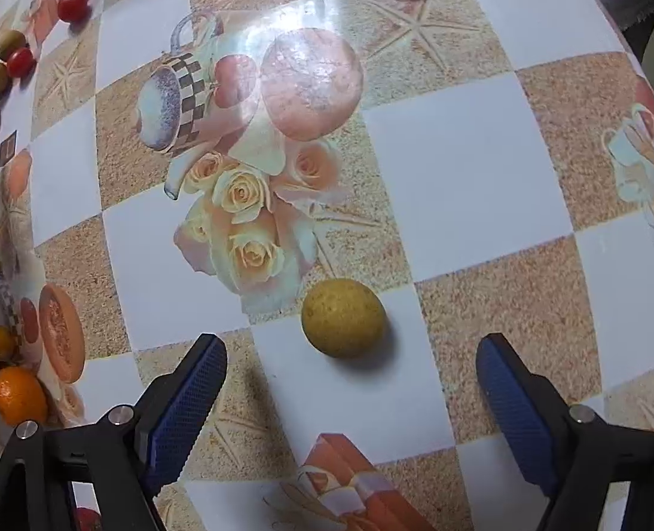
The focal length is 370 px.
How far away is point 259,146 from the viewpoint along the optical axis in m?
0.14

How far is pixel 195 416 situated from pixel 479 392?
97 millimetres

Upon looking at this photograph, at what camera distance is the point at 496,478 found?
0.12 m

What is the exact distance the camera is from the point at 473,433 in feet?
0.40

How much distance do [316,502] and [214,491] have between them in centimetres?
4.8

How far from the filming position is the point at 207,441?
14.1 centimetres

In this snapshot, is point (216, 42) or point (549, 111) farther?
point (216, 42)

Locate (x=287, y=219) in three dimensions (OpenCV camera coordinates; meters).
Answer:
(-0.014, -0.017, 0.134)

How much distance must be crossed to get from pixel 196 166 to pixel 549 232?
0.14 meters

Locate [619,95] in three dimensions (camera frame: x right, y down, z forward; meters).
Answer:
(0.118, -0.067, 0.102)

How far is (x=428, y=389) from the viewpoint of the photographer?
12.5 cm

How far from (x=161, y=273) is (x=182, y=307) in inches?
0.69

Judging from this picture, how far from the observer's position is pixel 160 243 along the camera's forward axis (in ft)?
0.47

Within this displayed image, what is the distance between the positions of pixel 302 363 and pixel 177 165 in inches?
3.72

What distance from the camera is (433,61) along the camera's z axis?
12.2 centimetres

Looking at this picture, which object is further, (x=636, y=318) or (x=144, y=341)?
(x=144, y=341)

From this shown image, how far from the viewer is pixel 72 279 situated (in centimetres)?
15.3

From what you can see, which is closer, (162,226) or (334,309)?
(334,309)

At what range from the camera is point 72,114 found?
6.10 inches

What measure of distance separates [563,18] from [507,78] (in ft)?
0.15

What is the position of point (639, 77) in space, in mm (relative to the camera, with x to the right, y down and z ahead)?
(133, -79, 99)
